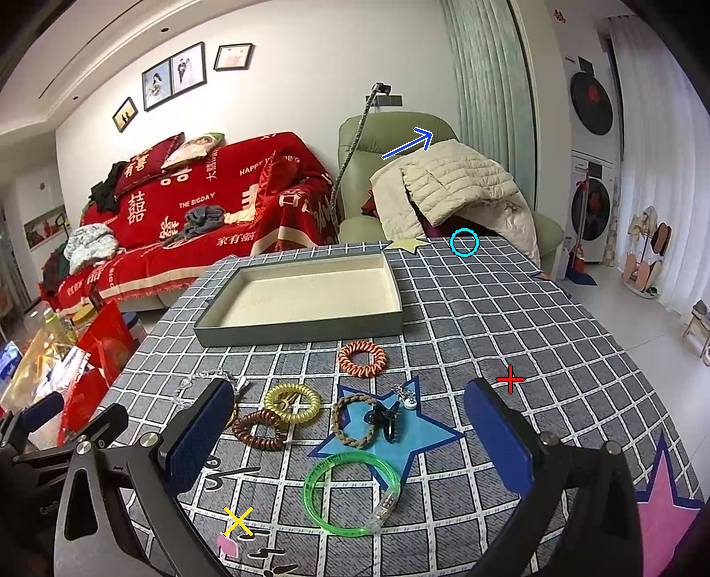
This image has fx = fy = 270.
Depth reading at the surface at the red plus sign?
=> 9.9 inches
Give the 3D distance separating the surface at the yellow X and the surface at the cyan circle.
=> 25.9 inches
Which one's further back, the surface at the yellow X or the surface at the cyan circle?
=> the surface at the cyan circle
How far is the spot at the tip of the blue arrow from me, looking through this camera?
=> 50.7 inches
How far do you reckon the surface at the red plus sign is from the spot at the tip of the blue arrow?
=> 59.0 inches
